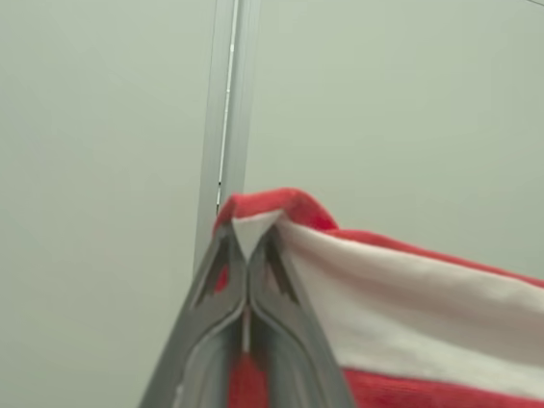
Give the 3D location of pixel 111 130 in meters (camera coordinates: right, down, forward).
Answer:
(-0.200, -0.092, 0.579)

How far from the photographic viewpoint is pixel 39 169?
542 millimetres

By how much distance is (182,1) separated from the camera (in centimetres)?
61.3

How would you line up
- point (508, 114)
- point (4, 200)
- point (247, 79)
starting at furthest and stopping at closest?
point (508, 114) > point (247, 79) > point (4, 200)

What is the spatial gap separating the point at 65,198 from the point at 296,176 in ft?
1.092

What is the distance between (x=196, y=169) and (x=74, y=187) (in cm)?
16.1

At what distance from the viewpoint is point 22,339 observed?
0.543 metres

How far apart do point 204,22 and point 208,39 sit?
0.023 m

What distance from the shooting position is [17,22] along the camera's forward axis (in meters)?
0.518

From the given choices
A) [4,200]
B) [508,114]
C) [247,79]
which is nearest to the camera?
[4,200]

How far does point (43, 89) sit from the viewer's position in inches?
21.15

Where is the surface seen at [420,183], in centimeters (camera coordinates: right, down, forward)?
(25.3, -3.5, 83.1)

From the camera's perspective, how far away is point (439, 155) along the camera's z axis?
0.848 m

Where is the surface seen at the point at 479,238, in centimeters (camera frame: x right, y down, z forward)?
(37.8, 6.3, 89.4)

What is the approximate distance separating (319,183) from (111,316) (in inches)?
14.29

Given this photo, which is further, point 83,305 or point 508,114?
point 508,114

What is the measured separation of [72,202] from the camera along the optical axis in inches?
22.14

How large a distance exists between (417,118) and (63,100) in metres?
0.567

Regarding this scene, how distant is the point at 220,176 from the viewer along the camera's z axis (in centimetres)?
65.9

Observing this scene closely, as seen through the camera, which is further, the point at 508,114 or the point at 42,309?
the point at 508,114

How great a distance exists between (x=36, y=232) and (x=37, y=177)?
6.6cm

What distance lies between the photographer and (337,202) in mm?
755

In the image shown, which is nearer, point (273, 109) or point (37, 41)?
point (37, 41)
